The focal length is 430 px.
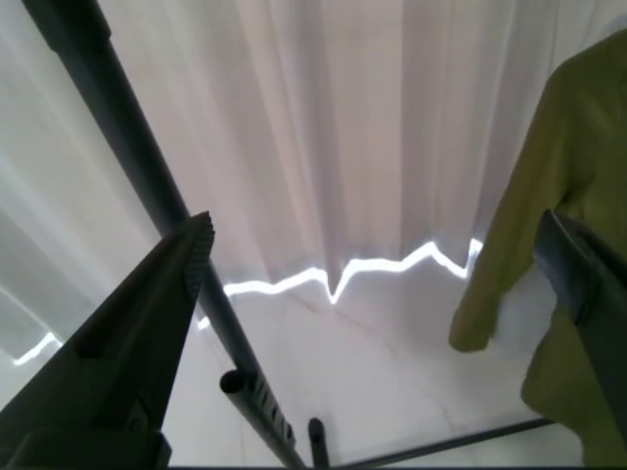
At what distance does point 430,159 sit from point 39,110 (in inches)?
34.51

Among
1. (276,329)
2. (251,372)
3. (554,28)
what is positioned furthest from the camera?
(276,329)

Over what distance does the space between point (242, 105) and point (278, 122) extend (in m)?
0.087

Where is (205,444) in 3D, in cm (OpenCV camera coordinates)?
(-27.6, 53.9, 109.4)

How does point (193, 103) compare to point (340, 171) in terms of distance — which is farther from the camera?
point (340, 171)

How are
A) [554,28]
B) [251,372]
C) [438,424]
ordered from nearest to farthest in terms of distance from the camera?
[251,372]
[554,28]
[438,424]

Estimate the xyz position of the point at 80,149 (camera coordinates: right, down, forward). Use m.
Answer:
(-0.477, -0.176, 0.891)

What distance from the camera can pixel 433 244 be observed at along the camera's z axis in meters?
1.386

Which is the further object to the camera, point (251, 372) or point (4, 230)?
point (4, 230)

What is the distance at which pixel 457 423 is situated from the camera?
103.6cm

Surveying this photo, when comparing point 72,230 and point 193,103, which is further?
point 72,230

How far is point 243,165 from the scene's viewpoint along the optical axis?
40.38 inches

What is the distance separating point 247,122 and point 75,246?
588 millimetres

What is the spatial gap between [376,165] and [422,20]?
0.367m

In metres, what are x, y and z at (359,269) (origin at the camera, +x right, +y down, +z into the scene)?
(0.152, 0.114, 1.374)

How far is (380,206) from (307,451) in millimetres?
673

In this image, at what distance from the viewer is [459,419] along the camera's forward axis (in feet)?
3.420

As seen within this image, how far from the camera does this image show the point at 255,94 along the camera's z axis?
2.919 feet

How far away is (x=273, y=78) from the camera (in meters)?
0.864

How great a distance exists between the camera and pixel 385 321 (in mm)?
1253

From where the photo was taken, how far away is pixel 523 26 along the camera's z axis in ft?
2.839

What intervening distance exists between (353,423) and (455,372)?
30.8 cm

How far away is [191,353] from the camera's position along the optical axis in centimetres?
127.0
